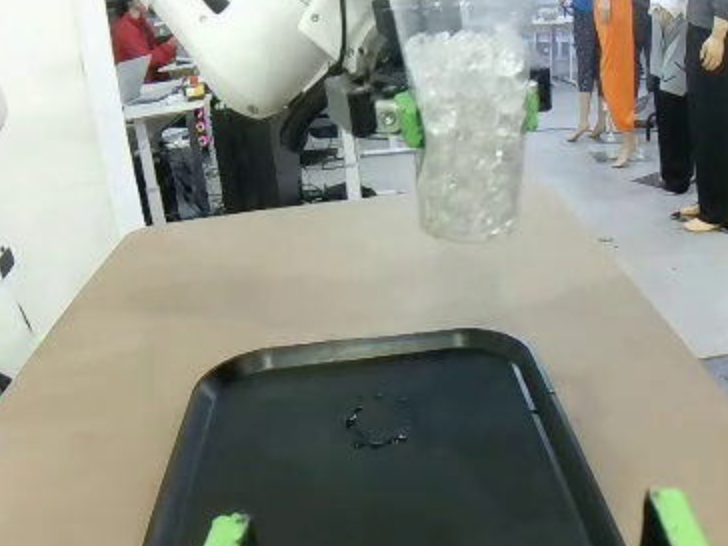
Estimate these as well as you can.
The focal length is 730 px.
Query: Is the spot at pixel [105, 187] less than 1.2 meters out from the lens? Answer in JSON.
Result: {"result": false}
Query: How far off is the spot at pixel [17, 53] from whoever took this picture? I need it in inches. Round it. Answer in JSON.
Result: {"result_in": 67}
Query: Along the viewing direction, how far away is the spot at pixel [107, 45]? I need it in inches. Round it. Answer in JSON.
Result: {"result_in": 74}
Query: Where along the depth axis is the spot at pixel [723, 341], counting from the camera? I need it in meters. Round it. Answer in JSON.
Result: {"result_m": 2.17}
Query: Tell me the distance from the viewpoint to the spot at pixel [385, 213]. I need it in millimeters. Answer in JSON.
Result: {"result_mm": 911}
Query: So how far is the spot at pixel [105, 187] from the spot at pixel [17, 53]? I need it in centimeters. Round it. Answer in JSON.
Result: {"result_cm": 44}
